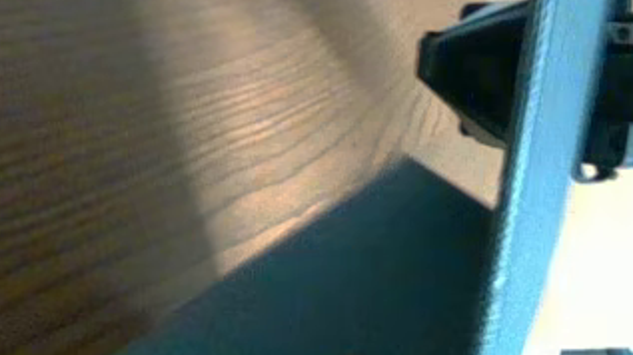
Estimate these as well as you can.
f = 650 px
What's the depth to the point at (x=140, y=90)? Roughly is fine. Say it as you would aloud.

three hundred thirty-four millimetres

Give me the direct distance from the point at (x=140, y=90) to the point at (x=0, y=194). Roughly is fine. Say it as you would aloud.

ninety-two millimetres

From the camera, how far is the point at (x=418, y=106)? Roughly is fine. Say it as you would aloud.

six hundred forty-five millimetres

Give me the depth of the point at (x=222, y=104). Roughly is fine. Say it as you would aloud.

three hundred eighty-seven millimetres

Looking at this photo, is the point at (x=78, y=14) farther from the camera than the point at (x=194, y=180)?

no

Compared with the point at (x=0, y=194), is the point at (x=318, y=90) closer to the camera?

no

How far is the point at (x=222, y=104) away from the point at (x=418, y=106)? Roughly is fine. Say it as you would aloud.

three hundred three millimetres

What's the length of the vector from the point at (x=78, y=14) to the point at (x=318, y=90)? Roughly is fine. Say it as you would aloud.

two hundred six millimetres

